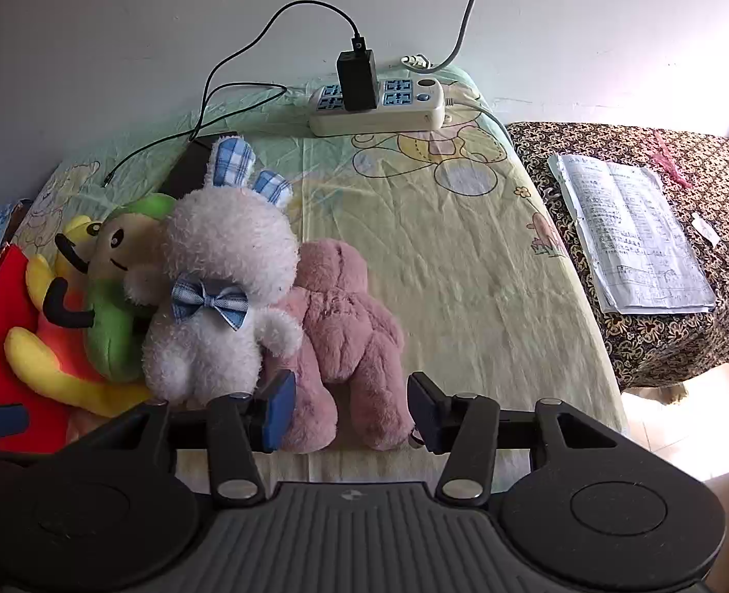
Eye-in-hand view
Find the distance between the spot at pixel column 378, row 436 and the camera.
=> ~20.7 cm.
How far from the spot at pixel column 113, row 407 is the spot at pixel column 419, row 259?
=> ~26.8 cm.
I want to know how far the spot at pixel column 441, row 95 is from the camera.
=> ~40.7 cm.
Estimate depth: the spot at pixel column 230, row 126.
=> ~48.5 cm.
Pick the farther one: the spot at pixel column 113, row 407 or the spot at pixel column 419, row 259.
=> The spot at pixel column 419, row 259.
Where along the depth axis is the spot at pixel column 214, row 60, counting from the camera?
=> ~48.8 cm.
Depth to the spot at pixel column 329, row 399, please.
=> ~21.1 cm.
